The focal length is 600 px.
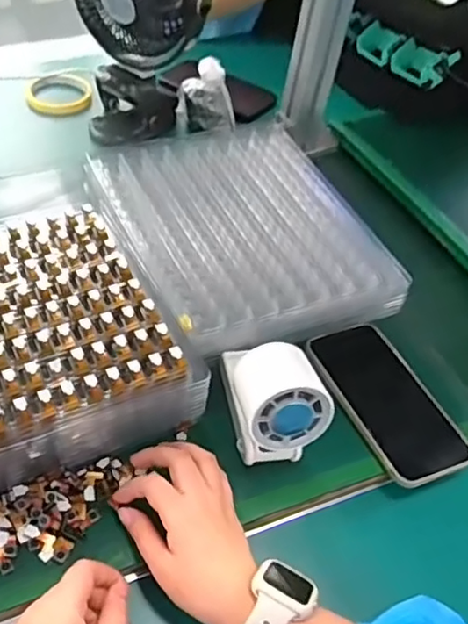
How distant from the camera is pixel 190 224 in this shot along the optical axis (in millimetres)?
631

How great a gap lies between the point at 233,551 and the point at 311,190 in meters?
0.431

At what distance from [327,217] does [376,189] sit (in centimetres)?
17.9

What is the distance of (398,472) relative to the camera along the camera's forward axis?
1.589ft

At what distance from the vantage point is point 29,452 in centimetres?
43.3

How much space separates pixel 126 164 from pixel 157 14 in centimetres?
18.0

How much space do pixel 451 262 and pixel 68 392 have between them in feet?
1.563

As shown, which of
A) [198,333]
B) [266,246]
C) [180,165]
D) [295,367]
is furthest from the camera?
[180,165]

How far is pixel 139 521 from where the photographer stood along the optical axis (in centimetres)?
40.7

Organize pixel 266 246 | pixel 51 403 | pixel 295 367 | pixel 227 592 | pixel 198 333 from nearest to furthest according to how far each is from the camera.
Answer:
pixel 227 592 → pixel 51 403 → pixel 295 367 → pixel 198 333 → pixel 266 246

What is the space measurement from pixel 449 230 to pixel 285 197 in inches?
7.42

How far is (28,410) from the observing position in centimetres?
40.6

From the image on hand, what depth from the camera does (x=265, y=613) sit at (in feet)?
1.170

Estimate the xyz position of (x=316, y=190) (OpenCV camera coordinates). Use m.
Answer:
(0.085, -0.125, 0.697)

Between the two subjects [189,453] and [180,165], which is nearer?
[189,453]

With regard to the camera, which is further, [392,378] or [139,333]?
[392,378]

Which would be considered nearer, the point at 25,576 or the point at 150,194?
the point at 25,576

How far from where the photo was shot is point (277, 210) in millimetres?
670

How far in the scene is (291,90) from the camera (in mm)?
809

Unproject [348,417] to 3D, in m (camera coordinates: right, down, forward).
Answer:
(0.097, 0.093, 0.523)

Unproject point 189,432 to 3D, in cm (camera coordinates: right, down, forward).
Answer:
(-3.8, 10.2, 49.8)

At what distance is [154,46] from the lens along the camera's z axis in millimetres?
771

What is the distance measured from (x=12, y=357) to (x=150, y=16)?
18.82 inches
